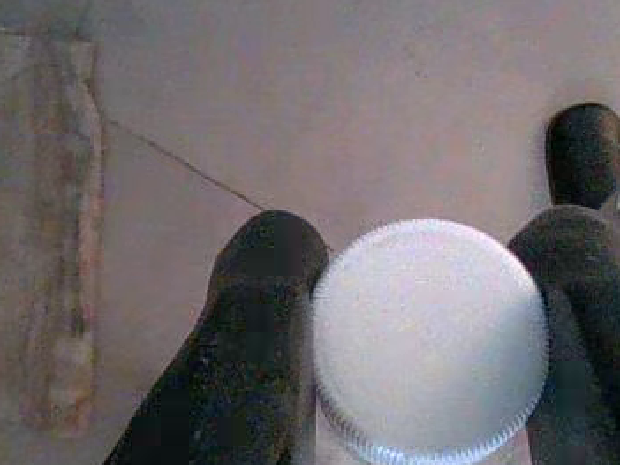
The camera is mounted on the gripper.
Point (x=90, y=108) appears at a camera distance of 68.8 cm.
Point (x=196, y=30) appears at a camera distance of 65.5 cm.
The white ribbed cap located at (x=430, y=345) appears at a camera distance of 7.9 cm.
